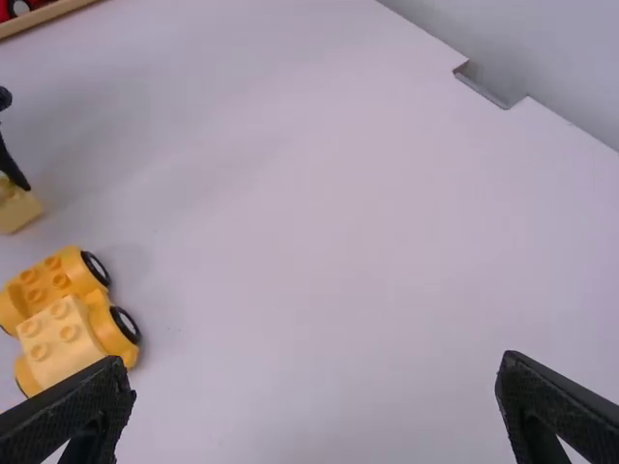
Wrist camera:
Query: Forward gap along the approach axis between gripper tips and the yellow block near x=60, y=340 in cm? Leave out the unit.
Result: 8.6
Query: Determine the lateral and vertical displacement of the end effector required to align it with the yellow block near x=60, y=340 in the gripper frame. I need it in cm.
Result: 13.6 to the left / 6.6 down
